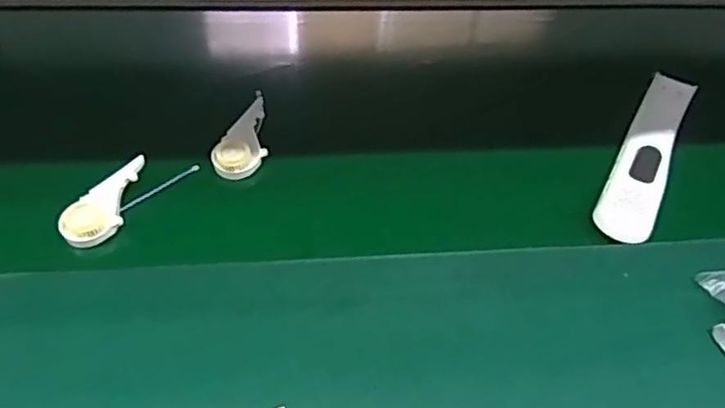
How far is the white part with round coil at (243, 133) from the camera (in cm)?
61.6
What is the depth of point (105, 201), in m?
0.54
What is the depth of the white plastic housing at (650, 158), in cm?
60.6
